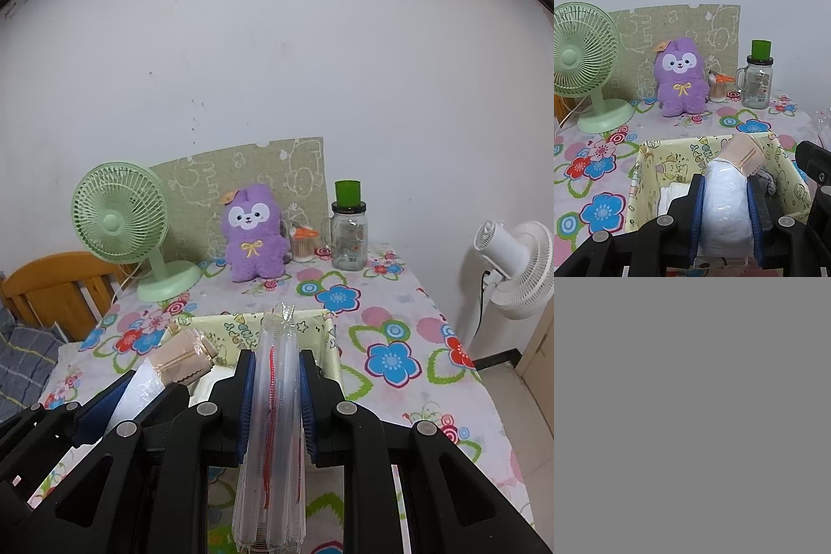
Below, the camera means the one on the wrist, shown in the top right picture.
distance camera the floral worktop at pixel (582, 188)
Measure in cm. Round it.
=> 36 centimeters
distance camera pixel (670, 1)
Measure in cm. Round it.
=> 51 centimeters
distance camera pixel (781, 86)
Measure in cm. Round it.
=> 69 centimeters
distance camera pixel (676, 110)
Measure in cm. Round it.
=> 55 centimeters
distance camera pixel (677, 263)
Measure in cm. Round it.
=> 7 centimeters
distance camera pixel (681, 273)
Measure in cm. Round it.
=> 23 centimeters
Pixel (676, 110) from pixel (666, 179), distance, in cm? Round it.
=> 26 centimeters
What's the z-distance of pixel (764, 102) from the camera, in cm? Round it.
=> 55 centimeters
